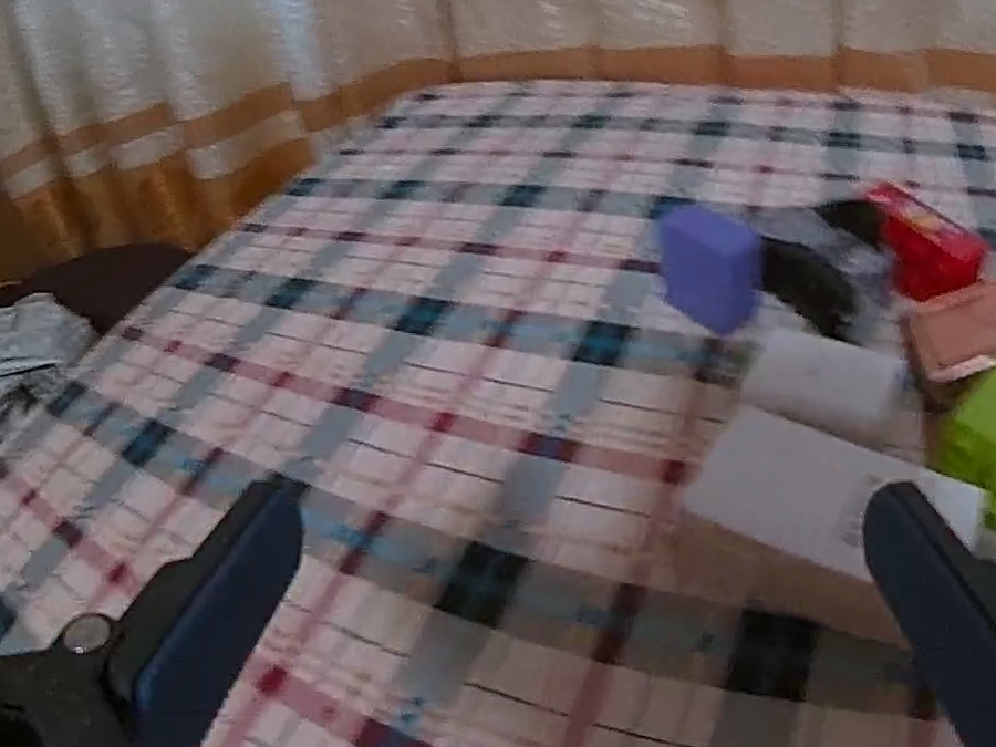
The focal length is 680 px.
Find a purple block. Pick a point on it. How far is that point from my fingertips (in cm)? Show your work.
Where the fingertips would meet: pixel (579, 472), depth ≈ 13.1 cm
Purple block: pixel (707, 250), depth ≈ 24.0 cm
Ahead = object depth - fingertip depth = 24.0 - 13.1 = 10.9 cm
Right of the fingertips ≈ 4.6 cm
Down from the fingertips ≈ -5.1 cm
Distance = sqrt(ahead^2 + right^2 + down^2) = sqrt(10.9^2 + 4.6^2 + (-5.1)^2) = 12.9 cm
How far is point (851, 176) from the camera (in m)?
0.350
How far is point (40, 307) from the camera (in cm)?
57.1
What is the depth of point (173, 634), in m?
0.063
